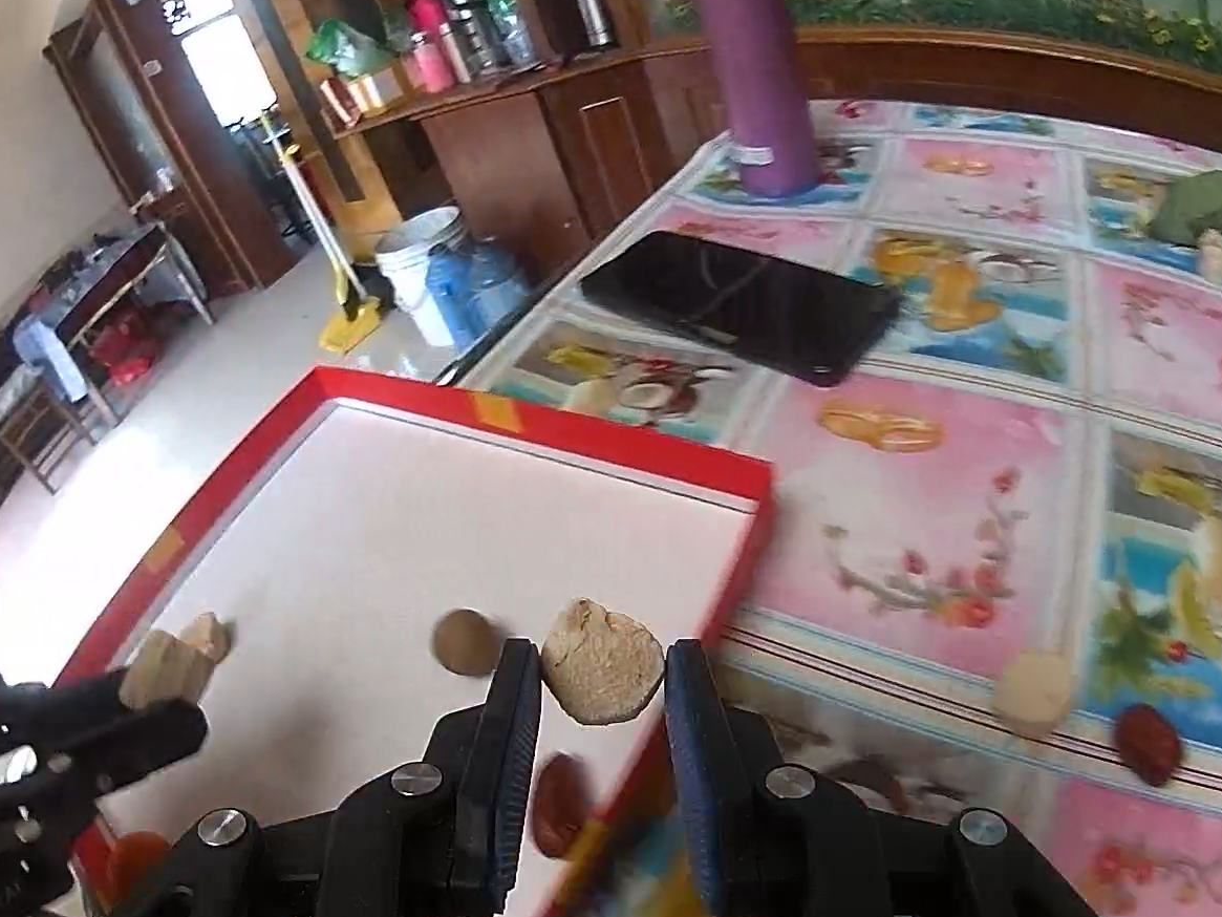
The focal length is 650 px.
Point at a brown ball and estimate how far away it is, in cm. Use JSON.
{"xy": [463, 641], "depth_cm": 20.2}
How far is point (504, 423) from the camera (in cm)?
27.4
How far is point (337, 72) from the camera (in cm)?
151.0
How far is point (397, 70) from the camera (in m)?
1.52
